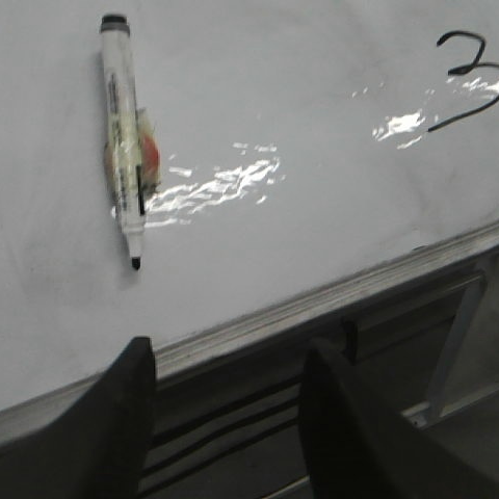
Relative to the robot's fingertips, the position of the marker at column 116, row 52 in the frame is higher.
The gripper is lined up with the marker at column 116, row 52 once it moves 2.3 inches to the left and 2.5 inches up.
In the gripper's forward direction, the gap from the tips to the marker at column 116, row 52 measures 7.7 inches.
